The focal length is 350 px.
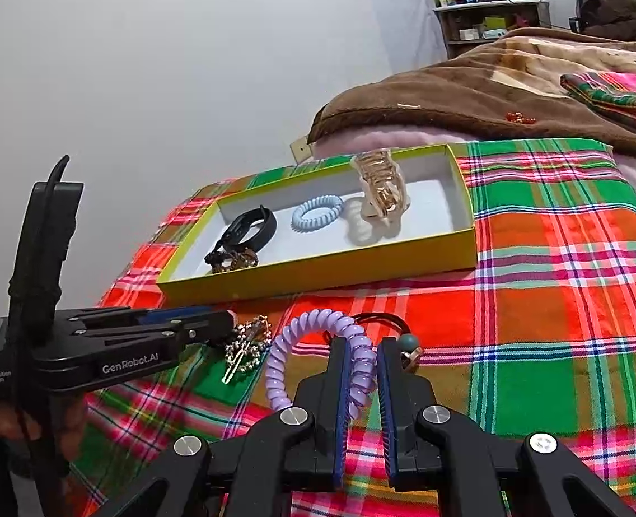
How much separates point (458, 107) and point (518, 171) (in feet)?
0.85

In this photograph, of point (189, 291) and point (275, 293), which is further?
point (189, 291)

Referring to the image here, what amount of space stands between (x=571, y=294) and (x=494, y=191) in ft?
0.45

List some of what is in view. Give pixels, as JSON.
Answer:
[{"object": "purple coil tie", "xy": [318, 334]}, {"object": "black hair tie", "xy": [390, 320]}]

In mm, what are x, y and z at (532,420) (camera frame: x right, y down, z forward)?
(101, 79, 129)

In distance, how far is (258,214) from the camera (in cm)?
37.8

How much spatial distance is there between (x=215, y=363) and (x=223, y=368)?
0.01m

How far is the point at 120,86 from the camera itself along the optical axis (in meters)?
0.81

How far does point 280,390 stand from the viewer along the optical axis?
5.39 inches

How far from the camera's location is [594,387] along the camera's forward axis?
0.400 ft

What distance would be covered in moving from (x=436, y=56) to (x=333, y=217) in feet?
7.02

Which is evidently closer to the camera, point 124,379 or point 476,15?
point 124,379

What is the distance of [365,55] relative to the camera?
1462 mm

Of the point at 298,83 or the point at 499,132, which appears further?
the point at 298,83

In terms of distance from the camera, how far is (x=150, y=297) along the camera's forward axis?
34.6 centimetres

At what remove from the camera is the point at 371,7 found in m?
1.41

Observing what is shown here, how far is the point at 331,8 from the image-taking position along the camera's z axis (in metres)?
1.25

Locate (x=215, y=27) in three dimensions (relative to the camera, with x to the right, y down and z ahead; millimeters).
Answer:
(-378, -786, 958)
